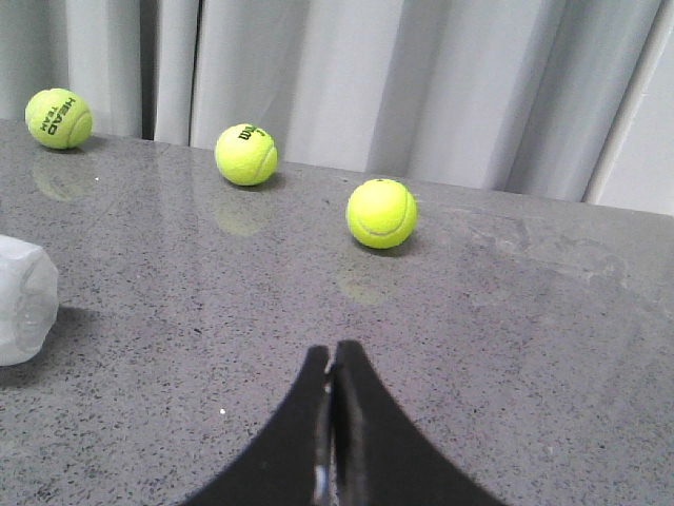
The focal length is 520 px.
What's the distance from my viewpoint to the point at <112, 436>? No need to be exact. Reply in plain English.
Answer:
It's about 0.27 m away.
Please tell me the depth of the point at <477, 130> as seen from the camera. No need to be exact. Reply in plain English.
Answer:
0.67 m.
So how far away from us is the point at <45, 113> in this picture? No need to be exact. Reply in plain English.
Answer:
The depth is 0.56 m.
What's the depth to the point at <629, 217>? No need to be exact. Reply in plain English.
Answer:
Approximately 0.68 m.
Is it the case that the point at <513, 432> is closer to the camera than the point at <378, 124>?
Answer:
yes
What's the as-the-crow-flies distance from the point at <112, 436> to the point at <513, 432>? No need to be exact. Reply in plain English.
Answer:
Roughly 0.23 m.
